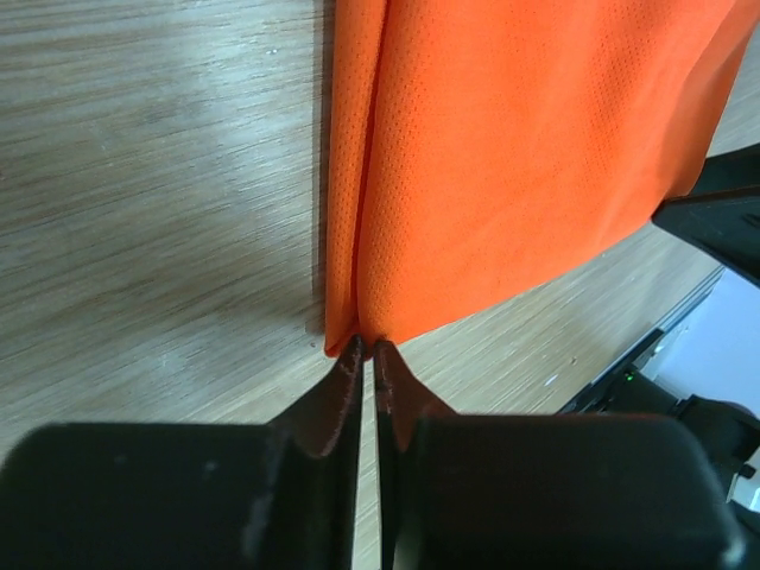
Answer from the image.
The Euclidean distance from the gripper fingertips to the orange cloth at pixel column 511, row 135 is 75 millimetres.
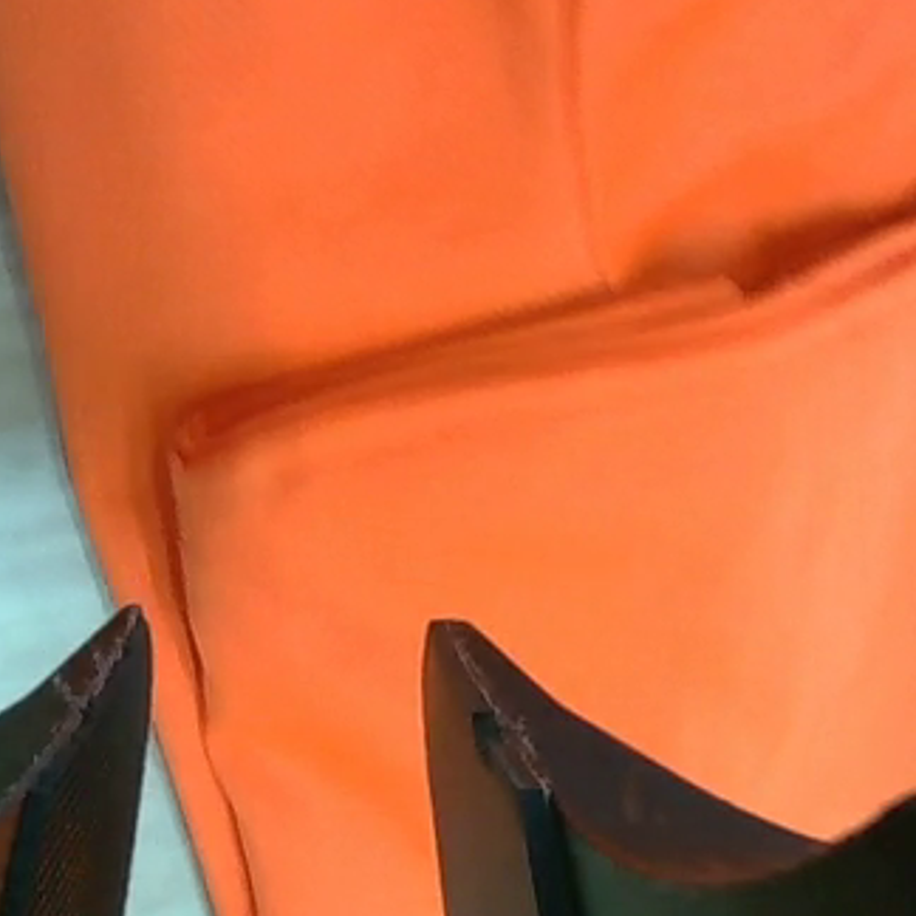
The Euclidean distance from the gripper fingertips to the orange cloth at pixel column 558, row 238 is 90 millimetres.
